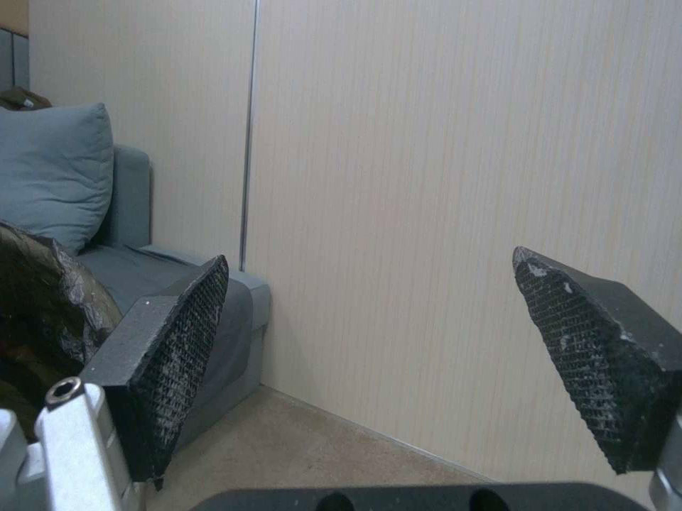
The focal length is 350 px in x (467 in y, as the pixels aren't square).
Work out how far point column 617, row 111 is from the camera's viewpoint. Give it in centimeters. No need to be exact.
70 centimeters

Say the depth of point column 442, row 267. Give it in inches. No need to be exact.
34 inches

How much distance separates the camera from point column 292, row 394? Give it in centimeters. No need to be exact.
110 centimeters

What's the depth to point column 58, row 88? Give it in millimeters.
1387 millimeters

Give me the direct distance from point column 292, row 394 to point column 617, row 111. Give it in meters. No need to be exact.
0.98 meters

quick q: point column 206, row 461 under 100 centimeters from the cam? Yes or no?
yes

